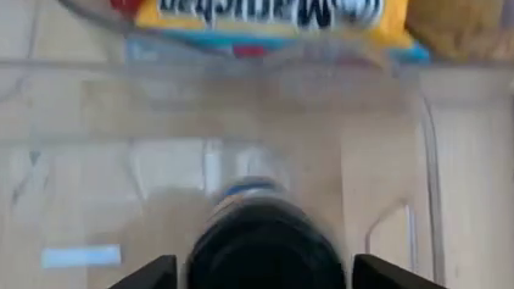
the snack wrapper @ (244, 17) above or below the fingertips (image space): above
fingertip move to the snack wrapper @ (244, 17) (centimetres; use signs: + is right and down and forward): -0.4, -6.9, 7.4
